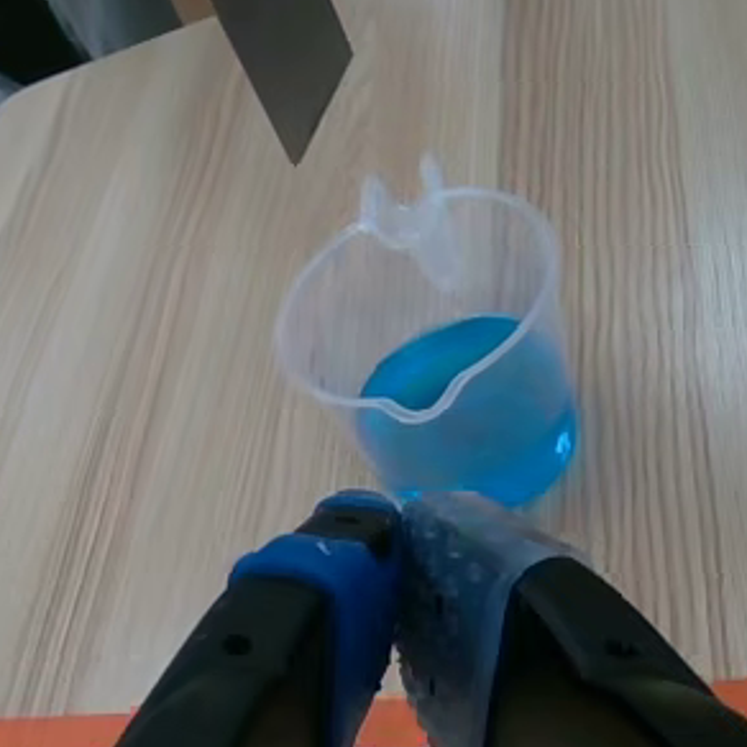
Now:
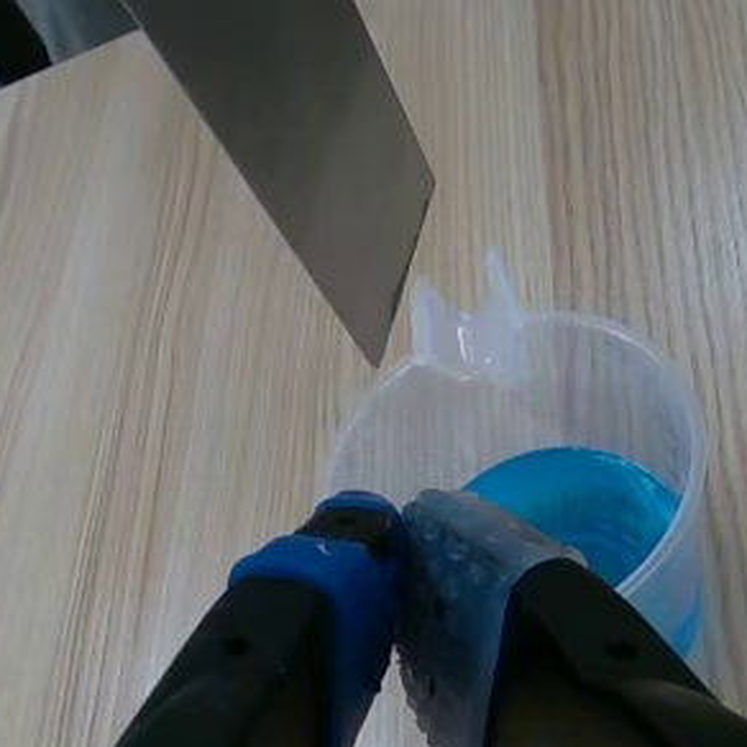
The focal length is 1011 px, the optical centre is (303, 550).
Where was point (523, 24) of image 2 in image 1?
[493, 26]
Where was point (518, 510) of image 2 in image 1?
[440, 361]
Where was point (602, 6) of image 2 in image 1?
[558, 12]
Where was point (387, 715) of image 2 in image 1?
hidden
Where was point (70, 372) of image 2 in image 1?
[96, 292]
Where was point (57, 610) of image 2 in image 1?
[71, 468]
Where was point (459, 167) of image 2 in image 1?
[430, 133]
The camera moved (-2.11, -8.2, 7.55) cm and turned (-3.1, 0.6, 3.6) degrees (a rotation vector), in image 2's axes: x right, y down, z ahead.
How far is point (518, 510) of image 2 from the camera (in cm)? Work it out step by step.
Same point in image 1: (440, 361)
Lens distortion: small
Without the rotation = (440, 361) rotated by (3.1, -0.6, -3.6) degrees = (417, 296)
Parallax in y = 296 - 510 = -214 px
Pixels from centre = 296 - 550 = -254 px
Depth = (focal length · move down - pixels from centre · move ahead) / parallax = (1011 · (-8.2) - (-254) · 7.55) / (-214) = (-8290.2 - (-1917.7)) / (-214) = -6372.5 / (-214) = 29.8 cm
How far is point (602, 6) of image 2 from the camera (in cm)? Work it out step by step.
Same point in image 1: (558, 12)
Lens distortion: too large to triangulate
Estimated depth ≈ 44.1 cm
